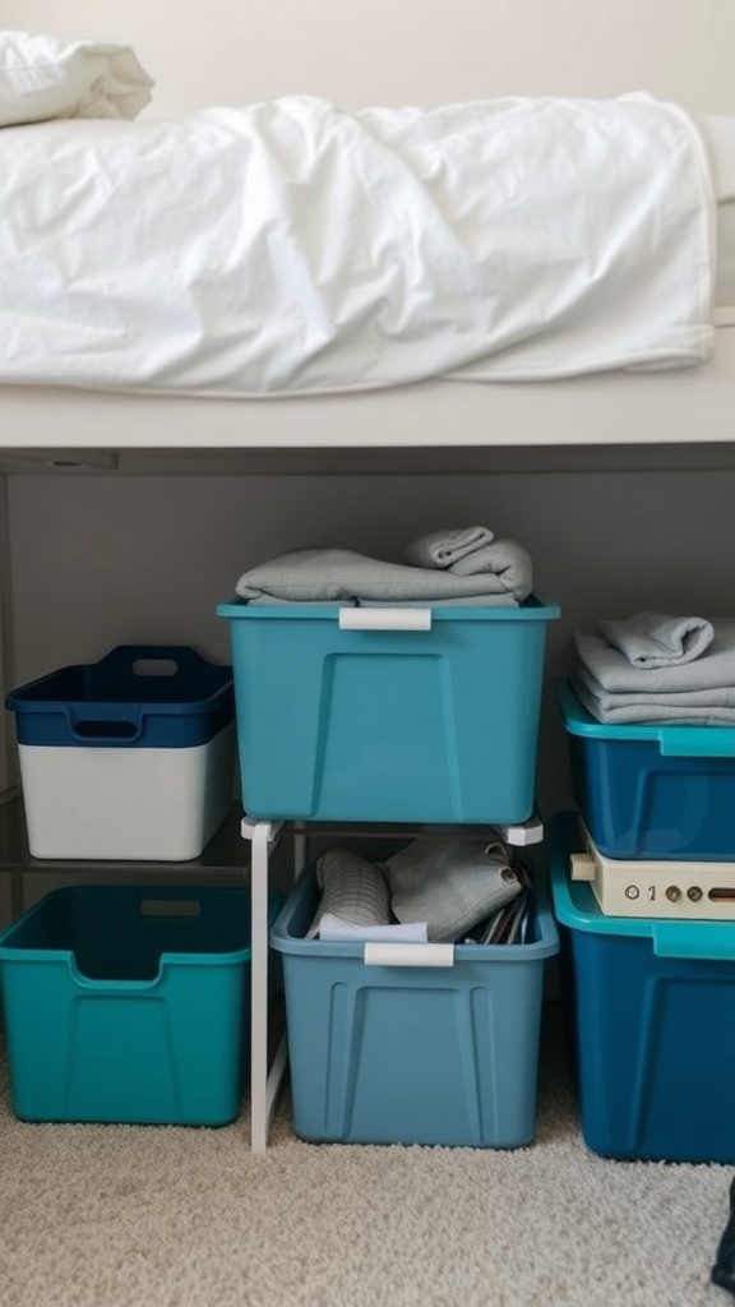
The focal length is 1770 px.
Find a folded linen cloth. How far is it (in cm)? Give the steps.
Location: (366, 581)
Endpoints: (241, 578), (526, 591)
Size in the image = √((526 − 241)² + (591 − 578)²) = 285 px
Actual size ≈ 36.2 cm
Distance = focal length × actual size ÷ size in the image = 1770 × 36.2 ÷ 285 = 224.8 cm
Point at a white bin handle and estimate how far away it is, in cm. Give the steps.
Location: (384, 618)
Endpoints: (340, 618), (430, 618)
Size in the image = 430 − 340 = 90 px
Actual size ≈ 11.2 cm
Distance = focal length × actual size ÷ size in the image = 1770 × 11.2 ÷ 90 = 220.3 cm
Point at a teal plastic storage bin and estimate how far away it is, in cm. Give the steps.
Location: (387, 711)
Endpoints: (235, 709), (539, 711)
Size in the image = √((539 − 235)² + (711 − 709)²) = 304 px
Actual size ≈ 38.7 cm
Distance = focal length × actual size ÷ size in the image = 1770 × 38.7 ÷ 304 = 225.3 cm
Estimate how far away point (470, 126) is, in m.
2.086
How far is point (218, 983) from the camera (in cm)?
233.9
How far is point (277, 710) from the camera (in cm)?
226.8
